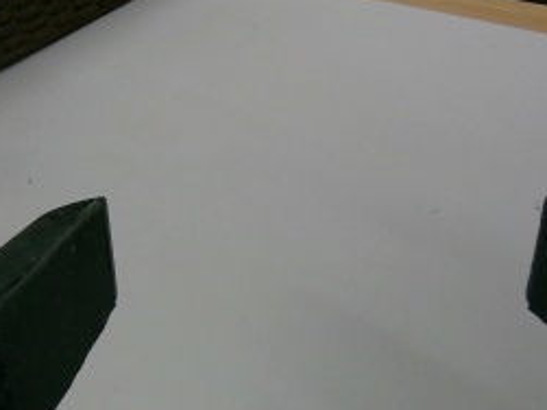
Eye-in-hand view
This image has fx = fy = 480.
> Depth estimate for pixel <365, 393>, please. Measure in cm. Format: JSON
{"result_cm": 19.6}
> So how far away from us is pixel <92, 315> in this picture, in cm? Format: JSON
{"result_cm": 8.6}
> Please report the distance between the lens and pixel <323, 271>. Measure in cm. Format: JSON
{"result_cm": 24.1}
> I'm trying to tell which is farther from the camera, pixel <282, 404> or pixel <138, 234>. Format: JSON
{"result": "pixel <138, 234>"}
> quick q: pixel <153, 288> under 17 cm from the cam? Format: JSON
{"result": false}
> What's the distance from my viewpoint to pixel <18, 408>, in cm? Format: JSON
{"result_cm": 6.6}
